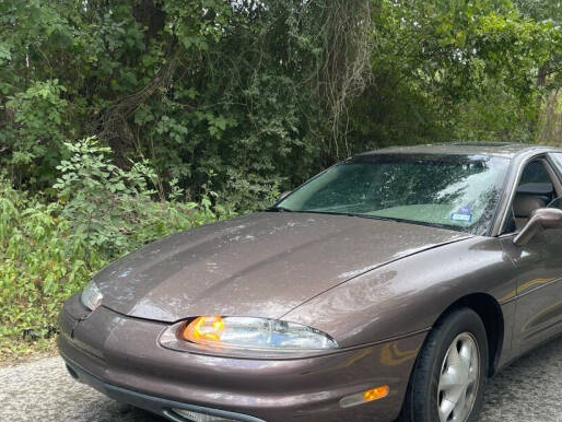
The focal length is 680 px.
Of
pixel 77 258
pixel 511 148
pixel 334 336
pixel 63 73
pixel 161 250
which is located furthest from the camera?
pixel 63 73

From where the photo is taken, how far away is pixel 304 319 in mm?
2596

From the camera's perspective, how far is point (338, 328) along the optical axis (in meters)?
2.59

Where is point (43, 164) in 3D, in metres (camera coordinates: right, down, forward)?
(-2.55, -0.49, 7.59)

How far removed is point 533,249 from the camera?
12.0 ft

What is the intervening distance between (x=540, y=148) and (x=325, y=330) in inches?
100

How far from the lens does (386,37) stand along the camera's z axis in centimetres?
969

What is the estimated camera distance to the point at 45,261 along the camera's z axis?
5693 mm

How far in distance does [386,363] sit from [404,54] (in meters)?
7.78

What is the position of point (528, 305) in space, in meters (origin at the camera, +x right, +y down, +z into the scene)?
(1.35, 0.51, 3.59)

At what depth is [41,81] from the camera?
7580 mm

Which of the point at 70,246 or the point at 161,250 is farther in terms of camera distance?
the point at 70,246

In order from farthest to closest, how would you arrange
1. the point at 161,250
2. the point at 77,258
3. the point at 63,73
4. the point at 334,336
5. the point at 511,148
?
1. the point at 63,73
2. the point at 77,258
3. the point at 511,148
4. the point at 161,250
5. the point at 334,336

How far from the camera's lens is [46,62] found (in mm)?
7517

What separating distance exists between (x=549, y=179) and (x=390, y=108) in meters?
6.16

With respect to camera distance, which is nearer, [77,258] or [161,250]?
[161,250]

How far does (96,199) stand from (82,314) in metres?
3.15

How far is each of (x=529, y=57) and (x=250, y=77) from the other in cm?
427

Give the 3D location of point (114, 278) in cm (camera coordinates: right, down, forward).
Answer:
(-80, 33, 335)

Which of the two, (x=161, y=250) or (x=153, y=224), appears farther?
(x=153, y=224)

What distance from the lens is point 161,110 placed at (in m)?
8.02

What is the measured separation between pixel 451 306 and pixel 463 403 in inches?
18.8

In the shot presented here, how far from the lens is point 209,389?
257 cm
